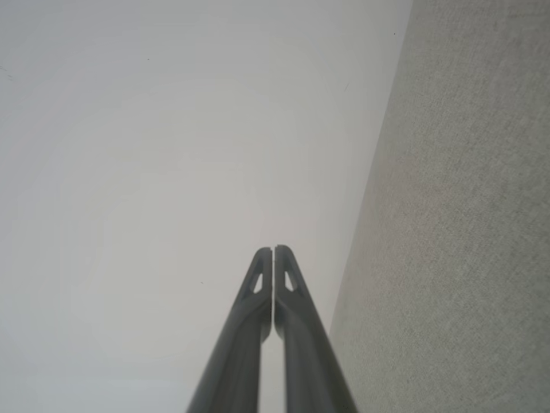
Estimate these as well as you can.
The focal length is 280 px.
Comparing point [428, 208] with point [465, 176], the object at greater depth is point [428, 208].
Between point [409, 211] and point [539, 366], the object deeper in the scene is point [409, 211].
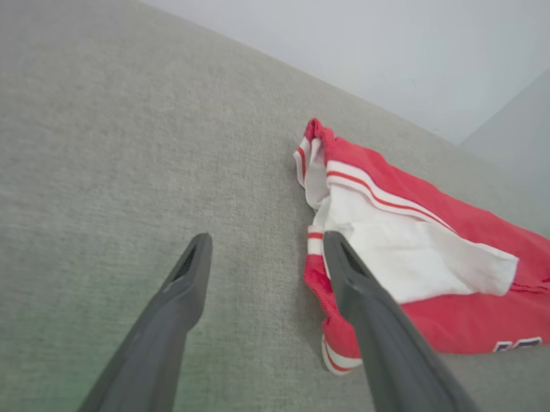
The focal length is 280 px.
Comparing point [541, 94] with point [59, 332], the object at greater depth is point [541, 94].
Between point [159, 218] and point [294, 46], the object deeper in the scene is point [294, 46].
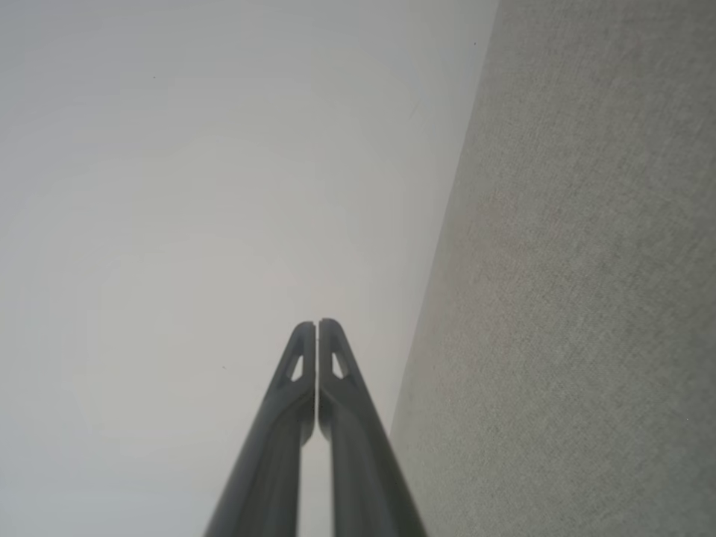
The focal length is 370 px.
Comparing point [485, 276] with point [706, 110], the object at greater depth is point [485, 276].
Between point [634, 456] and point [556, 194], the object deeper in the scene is point [556, 194].
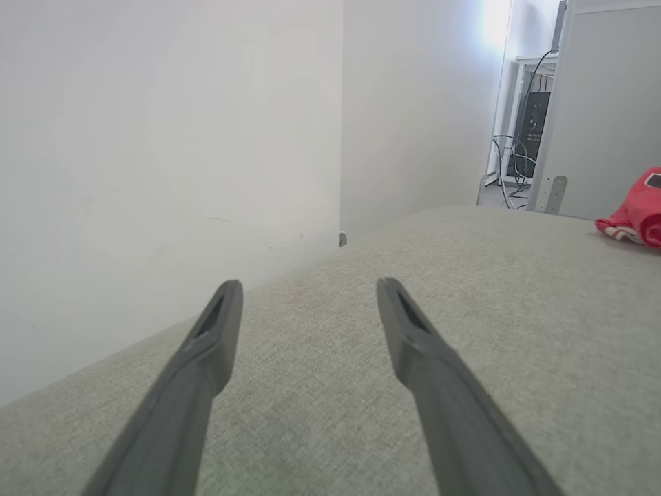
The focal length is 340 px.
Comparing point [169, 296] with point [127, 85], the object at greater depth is point [169, 296].
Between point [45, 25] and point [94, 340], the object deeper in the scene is point [94, 340].
